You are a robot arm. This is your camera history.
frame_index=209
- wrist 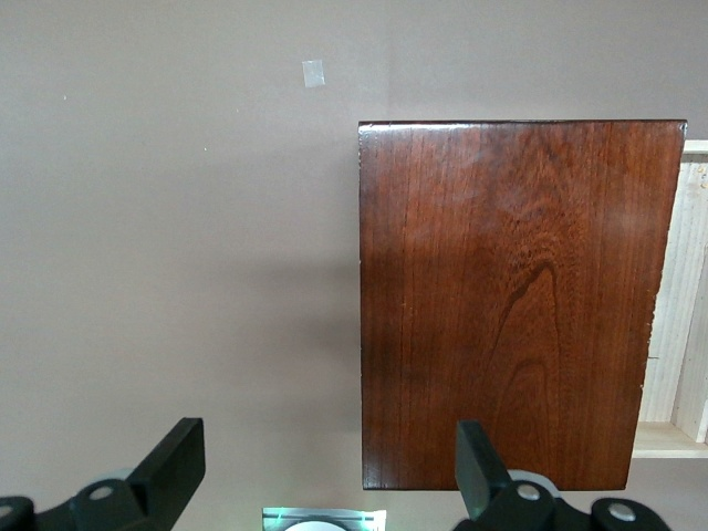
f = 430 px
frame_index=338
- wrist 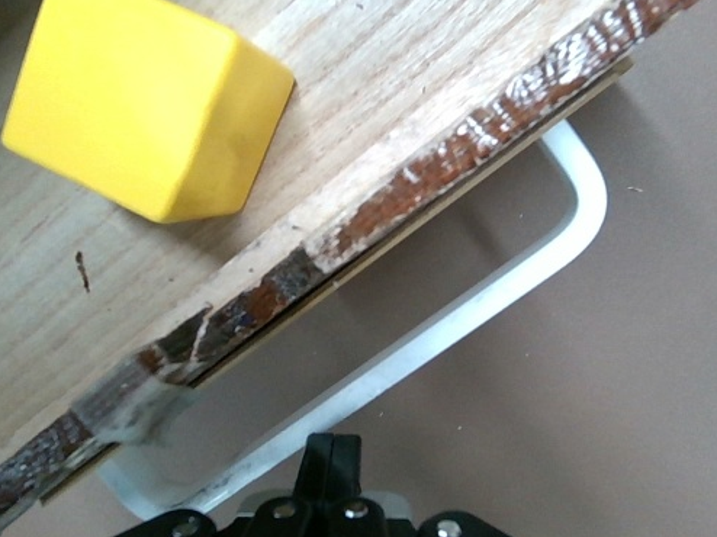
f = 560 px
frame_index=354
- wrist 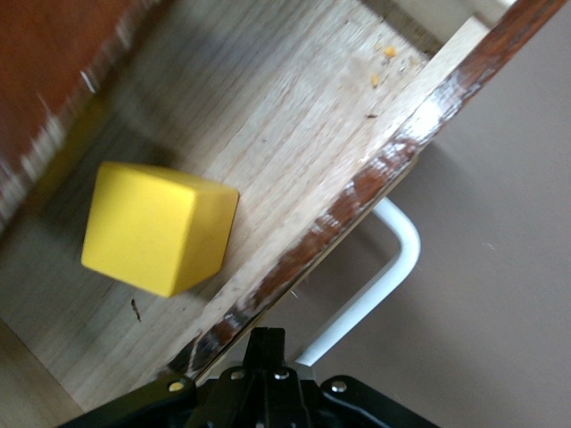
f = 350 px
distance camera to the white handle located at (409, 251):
15.4cm.
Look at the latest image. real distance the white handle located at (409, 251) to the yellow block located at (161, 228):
10.5cm.
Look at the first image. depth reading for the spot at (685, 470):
64.7cm.
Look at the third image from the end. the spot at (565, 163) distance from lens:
34.0cm.
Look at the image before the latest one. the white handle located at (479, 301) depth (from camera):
14.4cm.
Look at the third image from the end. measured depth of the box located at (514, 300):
36.9cm.
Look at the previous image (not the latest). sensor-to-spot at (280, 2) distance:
17.3cm.
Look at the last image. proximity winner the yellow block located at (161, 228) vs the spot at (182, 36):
The yellow block located at (161, 228).
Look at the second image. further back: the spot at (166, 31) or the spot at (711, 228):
The spot at (711, 228).
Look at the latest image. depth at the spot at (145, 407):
9.9cm.
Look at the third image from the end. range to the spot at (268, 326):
60.5cm.
